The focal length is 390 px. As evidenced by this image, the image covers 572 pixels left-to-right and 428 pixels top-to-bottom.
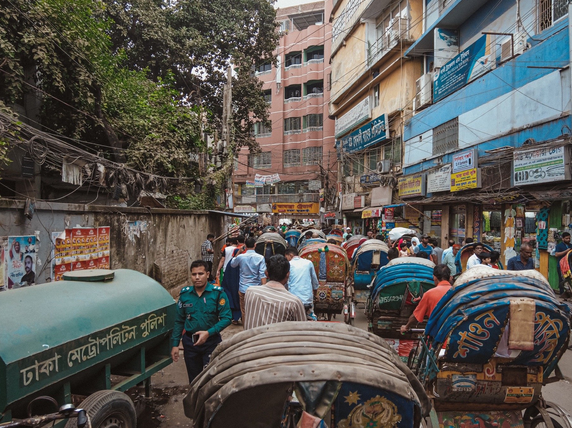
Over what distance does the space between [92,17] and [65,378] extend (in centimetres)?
1508

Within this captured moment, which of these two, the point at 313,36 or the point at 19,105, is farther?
the point at 313,36

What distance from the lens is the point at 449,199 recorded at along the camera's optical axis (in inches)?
628

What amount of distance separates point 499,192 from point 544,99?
3.21 metres

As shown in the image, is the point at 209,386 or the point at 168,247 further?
the point at 168,247

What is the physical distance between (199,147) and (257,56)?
10.5m

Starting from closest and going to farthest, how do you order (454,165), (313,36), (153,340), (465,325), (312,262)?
(465,325) → (153,340) → (312,262) → (454,165) → (313,36)

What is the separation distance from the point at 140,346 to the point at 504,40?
15.6 meters

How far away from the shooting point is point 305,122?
132 feet

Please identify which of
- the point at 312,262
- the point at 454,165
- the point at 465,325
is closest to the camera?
the point at 465,325

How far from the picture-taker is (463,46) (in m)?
17.6

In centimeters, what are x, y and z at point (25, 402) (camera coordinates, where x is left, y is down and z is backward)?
(200, 145, -307)

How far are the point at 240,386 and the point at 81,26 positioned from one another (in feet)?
42.1

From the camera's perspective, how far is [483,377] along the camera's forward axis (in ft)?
10.5

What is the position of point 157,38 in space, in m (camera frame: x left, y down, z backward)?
(6.04, -8.30, -19.11)

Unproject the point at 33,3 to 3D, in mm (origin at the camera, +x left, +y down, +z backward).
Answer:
(6783, -5662, -11041)

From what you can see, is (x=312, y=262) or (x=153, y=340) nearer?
(x=153, y=340)

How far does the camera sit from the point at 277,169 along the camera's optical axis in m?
41.0

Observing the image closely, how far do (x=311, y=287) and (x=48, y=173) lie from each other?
10.4 metres

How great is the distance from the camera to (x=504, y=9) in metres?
14.5

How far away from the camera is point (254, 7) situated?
22912 mm

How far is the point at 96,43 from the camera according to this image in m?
12.3

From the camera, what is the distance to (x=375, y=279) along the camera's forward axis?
6831 mm
